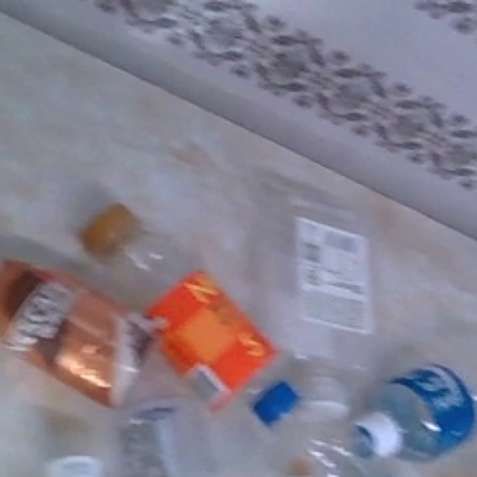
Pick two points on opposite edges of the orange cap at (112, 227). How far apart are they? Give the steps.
Physical size ≈ 4.0 cm
Opposite edges: (87, 250), (132, 211)
Size in the image = sqrt((132 - 87)^2 + (250 - 211)^2) = 60 px
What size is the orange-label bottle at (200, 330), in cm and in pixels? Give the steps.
Physical size ≈ 7.6 cm
Opposite edges: (166, 293), (248, 382)
Size in the image = sqrt((248 - 166)^2 + (382 - 293)^2) = 121 px
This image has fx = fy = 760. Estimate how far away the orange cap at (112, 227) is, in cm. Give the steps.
Depth = focal length * physical size / size in the image = 760 * 4.0 / 60 = 50.7 cm
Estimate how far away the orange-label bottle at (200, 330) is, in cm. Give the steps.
Depth = focal length * physical size / size in the image = 760 * 7.6 / 121 = 47.7 cm
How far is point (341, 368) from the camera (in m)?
0.529
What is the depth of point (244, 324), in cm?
48.8
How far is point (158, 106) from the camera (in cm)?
62.3
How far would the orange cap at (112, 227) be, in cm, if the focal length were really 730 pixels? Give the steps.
Depth = focal length * physical size / size in the image = 730 * 4.0 / 60 = 48.7 cm
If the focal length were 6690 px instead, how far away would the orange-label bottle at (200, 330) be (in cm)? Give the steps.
Depth = focal length * physical size / size in the image = 6690 * 7.6 / 121 = 420.2 cm
